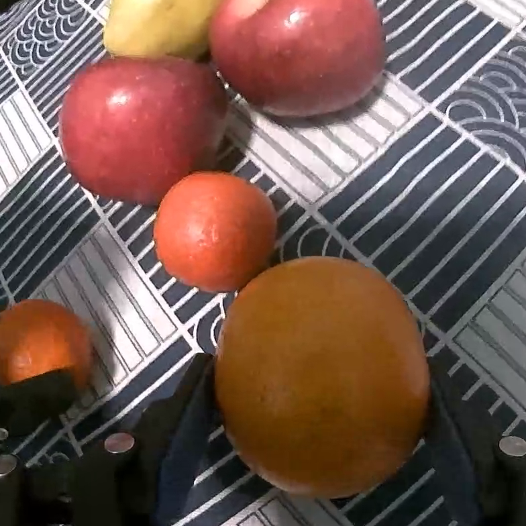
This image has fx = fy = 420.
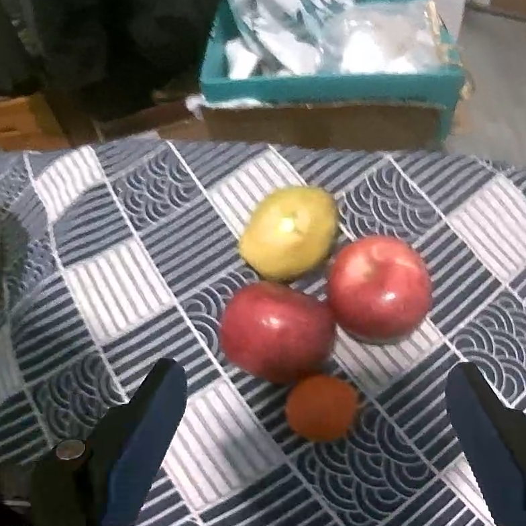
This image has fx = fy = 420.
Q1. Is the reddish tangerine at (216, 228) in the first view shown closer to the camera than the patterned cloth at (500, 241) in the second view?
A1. yep

